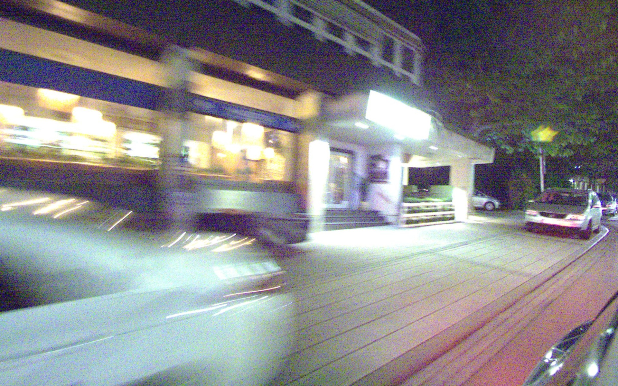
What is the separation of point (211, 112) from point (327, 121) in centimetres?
315

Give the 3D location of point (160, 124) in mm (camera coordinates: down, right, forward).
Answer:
(-1388, -3230, 7147)

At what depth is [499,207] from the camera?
927 inches

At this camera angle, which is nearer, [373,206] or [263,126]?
[263,126]

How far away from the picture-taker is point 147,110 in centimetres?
722

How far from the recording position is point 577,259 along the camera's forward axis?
7261 mm

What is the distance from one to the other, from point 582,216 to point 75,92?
550 inches

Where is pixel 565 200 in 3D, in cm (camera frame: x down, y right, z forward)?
(40, 998, 1224)

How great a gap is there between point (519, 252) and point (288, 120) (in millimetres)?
6601

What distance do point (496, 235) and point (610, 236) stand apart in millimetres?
4771

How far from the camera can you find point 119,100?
21.1 feet

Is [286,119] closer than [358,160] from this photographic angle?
Yes

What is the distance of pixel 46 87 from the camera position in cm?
572

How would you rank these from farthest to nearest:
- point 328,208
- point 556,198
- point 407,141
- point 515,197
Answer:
point 515,197, point 556,198, point 407,141, point 328,208

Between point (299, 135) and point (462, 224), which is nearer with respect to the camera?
point (299, 135)

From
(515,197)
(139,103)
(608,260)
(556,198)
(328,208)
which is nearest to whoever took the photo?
(139,103)

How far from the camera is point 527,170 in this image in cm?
2120

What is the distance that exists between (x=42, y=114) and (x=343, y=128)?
11.0 meters

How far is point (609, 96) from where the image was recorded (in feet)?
43.5

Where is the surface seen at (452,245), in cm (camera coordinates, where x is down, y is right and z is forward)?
(133, 362, 785)

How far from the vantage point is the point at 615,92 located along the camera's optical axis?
13322 millimetres

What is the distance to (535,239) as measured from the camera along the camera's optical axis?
9343 mm

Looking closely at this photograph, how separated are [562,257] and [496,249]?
131 cm
